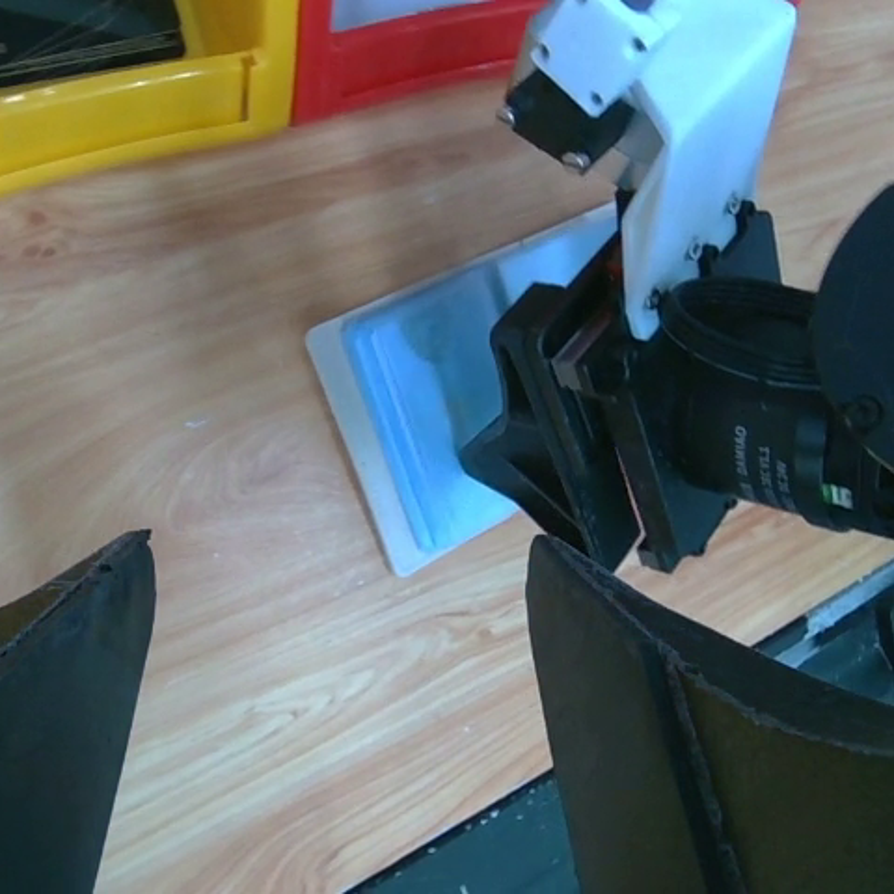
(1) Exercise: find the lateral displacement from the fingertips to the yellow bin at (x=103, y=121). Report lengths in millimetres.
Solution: left: 68
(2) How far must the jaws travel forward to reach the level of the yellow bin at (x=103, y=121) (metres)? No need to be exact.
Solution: 0.14
